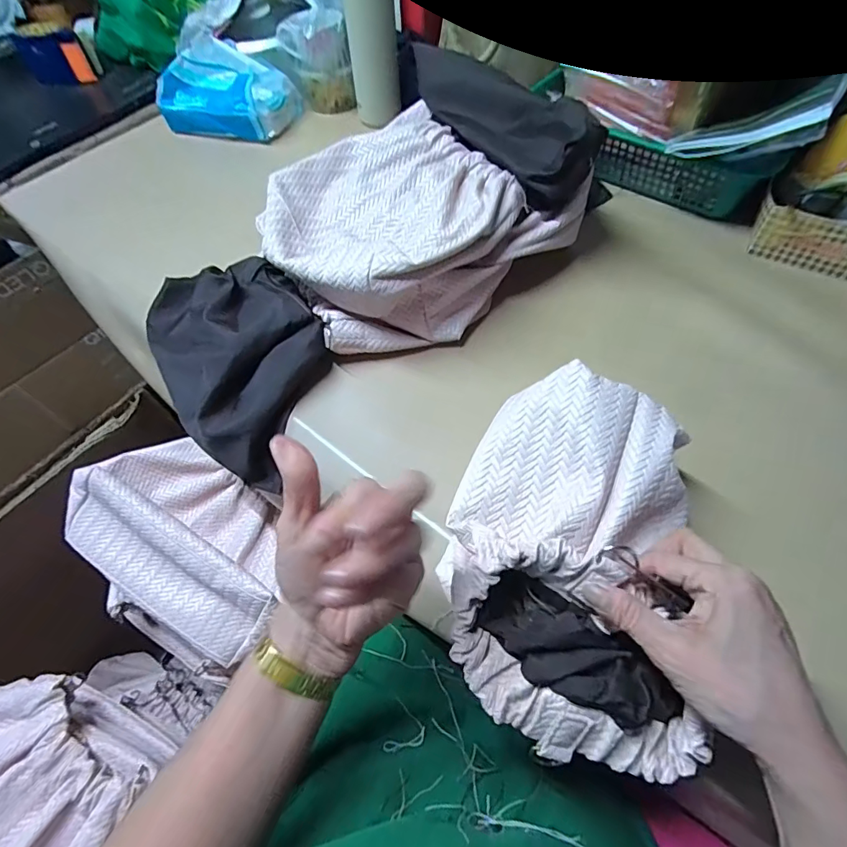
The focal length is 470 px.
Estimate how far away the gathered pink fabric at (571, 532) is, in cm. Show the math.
Edge pixels: (576, 359), (608, 766)
Physical size ~ 27.7 cm
Apparent size = sqrt((608 - 576)**2 + (766 - 359)**2) = 408 px
Distance from the camera = focal length * physical size / apparent size = 470 * 27.7 / 408 = 31.9 cm
